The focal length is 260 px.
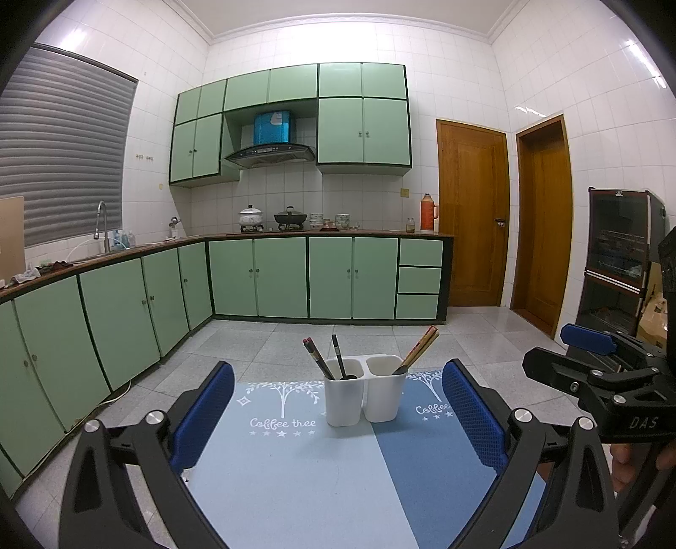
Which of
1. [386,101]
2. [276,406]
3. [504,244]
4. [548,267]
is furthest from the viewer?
[504,244]

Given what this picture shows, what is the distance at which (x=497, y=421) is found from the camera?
7.1 cm

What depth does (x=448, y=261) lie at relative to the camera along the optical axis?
2.017m

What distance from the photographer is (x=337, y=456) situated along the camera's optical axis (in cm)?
37.9

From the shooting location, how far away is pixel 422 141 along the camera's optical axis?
224.8cm

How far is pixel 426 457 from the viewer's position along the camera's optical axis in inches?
14.27

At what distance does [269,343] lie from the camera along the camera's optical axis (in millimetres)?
1885

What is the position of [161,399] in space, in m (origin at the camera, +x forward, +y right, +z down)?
(1.099, -0.991, 0.627)

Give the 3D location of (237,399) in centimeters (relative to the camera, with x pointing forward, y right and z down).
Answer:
(51.4, -22.7, 25.3)

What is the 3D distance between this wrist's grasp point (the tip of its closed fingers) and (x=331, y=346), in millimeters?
1772

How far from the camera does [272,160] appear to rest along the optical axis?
2.231 meters

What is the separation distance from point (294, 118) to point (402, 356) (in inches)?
94.40

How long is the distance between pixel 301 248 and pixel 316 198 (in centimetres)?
70.0

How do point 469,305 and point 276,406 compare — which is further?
point 469,305

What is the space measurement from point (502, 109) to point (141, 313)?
3922 millimetres

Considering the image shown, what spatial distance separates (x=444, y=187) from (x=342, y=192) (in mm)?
1049

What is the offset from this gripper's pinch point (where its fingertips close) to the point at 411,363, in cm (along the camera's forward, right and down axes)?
(30.4, 13.0, 10.2)

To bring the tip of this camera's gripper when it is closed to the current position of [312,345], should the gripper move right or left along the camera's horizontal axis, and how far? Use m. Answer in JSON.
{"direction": "left", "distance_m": 0.037}

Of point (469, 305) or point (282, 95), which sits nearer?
point (282, 95)

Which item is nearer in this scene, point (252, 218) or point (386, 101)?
point (386, 101)

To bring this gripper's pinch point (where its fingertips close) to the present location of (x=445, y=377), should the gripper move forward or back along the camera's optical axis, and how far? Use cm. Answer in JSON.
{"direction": "back", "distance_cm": 2.1}

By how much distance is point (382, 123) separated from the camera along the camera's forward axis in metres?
1.840

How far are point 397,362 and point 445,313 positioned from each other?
1.856m

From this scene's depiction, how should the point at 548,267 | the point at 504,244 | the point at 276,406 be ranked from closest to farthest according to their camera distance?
1. the point at 276,406
2. the point at 548,267
3. the point at 504,244

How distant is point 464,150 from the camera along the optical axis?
7.314 ft

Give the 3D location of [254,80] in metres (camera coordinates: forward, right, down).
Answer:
(1.759, -0.789, -1.949)

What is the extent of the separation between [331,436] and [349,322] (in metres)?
1.796
